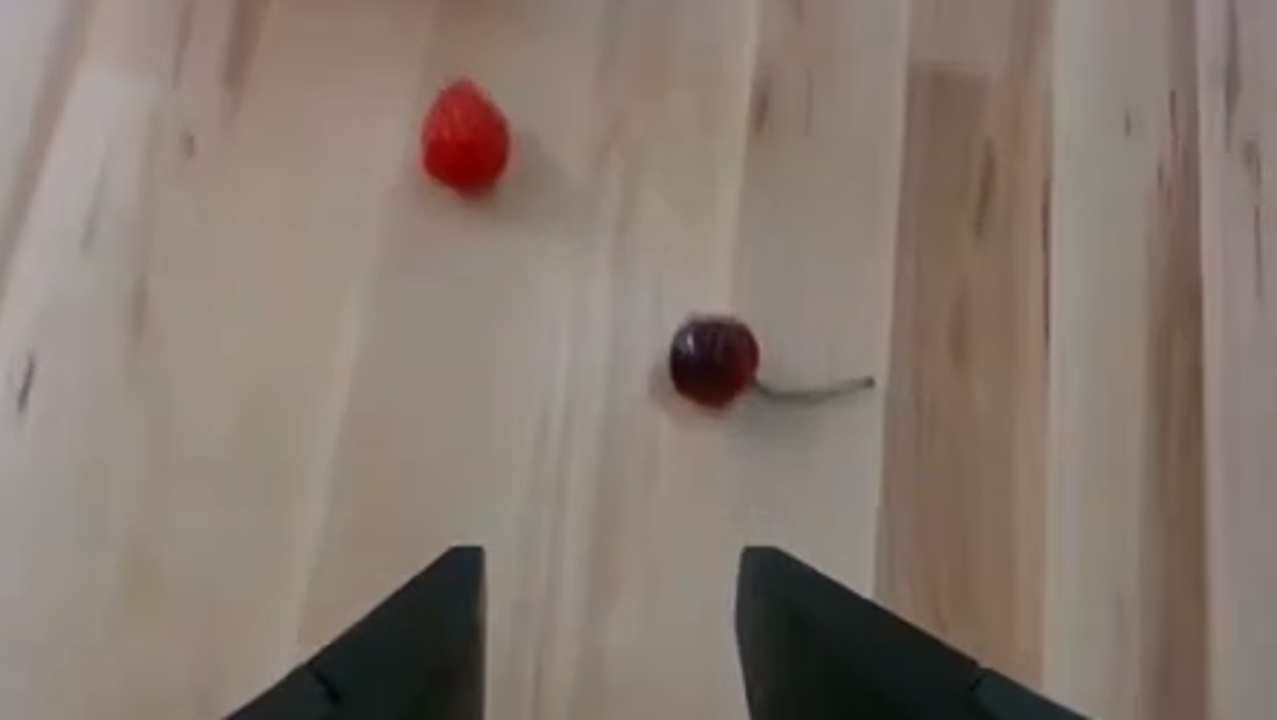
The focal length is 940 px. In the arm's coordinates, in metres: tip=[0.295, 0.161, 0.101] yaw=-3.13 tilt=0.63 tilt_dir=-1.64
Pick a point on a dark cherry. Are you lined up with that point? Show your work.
Dark cherry: pixel (715, 362)
Where the gripper would land if it went straight down: (562, 647)
Offset right in the image ≈ 0.036 m
Offset up in the image ≈ 0.065 m
Image right, in the arm's axes = (cos(yaw), sin(yaw)) = (cos(-3.13), sin(-3.13)) = (-1.000, -0.012)
Image up, in the arm's axes = (-sin(yaw), cos(yaw)) = (0.012, -1.000)
Move = offset right × image right + offset up × image up = 0.036 × (-1.000, -0.012) + 0.065 × (0.012, -1.000) = (-0.035, -0.065) m
Goal = tip + move = (0.295, 0.161) + (-0.035, -0.065) = (0.260, 0.096) m
Length of the move = √((-0.035)² + (-0.065)²) = 0.074 m
Lined up (within 0.02 m)? 0.074 ≥ 0.02, so no
